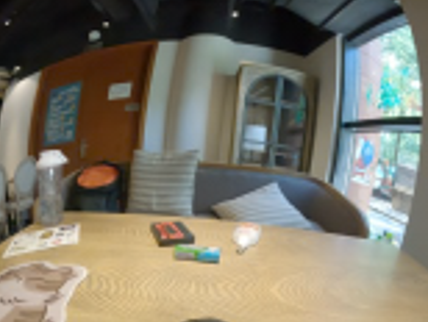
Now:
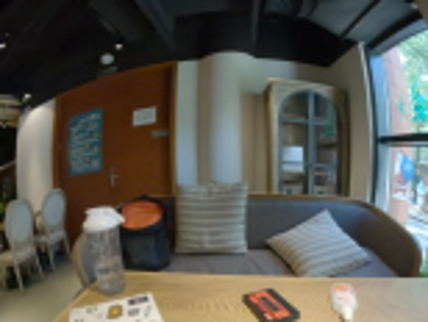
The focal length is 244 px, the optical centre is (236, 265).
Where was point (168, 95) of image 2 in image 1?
[145, 72]
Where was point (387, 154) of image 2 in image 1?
[350, 139]
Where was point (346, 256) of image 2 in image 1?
[286, 224]
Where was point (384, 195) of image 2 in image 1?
[343, 178]
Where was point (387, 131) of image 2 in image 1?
[352, 118]
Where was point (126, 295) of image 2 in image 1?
[60, 225]
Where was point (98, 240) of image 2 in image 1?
[44, 176]
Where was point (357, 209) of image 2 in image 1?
[307, 184]
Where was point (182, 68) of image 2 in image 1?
[161, 47]
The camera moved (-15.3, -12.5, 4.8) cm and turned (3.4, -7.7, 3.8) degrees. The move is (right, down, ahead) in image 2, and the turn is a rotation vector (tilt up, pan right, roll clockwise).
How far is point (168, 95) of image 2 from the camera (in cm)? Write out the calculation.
In image 1: (145, 72)
Lens distortion: too large to triangulate
Depth ≈ 232.9 cm
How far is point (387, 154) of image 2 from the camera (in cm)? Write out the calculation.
In image 1: (350, 139)
Lens distortion: too large to triangulate
Depth ≈ 171.7 cm
